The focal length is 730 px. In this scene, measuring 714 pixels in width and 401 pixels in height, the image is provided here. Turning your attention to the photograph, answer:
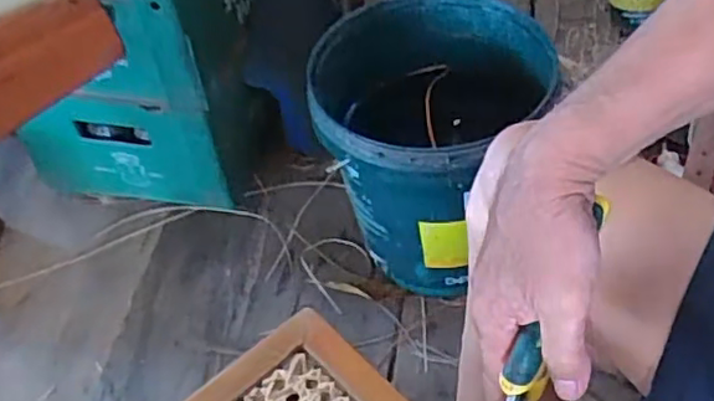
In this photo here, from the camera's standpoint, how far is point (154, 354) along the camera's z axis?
107.8 cm

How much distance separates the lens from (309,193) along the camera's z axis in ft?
4.20

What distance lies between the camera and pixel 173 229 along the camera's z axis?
1237mm

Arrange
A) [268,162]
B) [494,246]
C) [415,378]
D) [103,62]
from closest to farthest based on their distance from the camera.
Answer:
[103,62], [494,246], [415,378], [268,162]

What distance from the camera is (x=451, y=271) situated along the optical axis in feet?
3.32

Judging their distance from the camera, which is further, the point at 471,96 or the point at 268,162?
the point at 268,162

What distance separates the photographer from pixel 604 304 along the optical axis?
0.48m

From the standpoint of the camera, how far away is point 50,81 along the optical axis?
32.2cm

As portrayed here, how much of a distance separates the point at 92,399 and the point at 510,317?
2.698 ft

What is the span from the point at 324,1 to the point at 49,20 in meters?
1.10

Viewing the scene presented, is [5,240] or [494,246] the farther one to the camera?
[5,240]

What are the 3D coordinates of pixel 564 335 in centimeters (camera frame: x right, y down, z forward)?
(10.5, 6.8, 35.5)

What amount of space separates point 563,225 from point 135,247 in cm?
97.6

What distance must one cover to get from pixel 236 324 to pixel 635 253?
0.74 m

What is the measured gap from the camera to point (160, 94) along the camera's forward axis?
1.10 m

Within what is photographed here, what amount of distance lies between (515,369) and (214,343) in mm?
770

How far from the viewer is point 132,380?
3.436ft

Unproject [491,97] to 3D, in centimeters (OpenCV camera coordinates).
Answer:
(19.6, -14.7, 105.5)

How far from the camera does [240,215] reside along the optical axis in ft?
4.04

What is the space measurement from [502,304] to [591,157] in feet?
0.29

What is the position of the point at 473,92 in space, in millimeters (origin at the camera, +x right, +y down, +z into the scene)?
(172, -154, 1063)

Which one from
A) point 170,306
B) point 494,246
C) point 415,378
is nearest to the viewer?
point 494,246

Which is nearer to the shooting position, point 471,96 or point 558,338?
point 558,338
